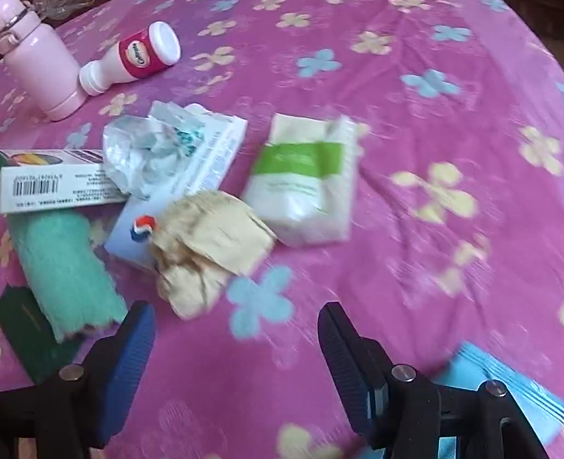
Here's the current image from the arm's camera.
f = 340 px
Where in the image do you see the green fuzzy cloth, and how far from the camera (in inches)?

<64, 270>, 6.3 inches

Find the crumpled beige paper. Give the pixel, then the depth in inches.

<211, 248>, 5.6 inches

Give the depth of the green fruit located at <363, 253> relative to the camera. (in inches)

Not in view.

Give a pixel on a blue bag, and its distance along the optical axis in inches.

<472, 372>, 4.7 inches

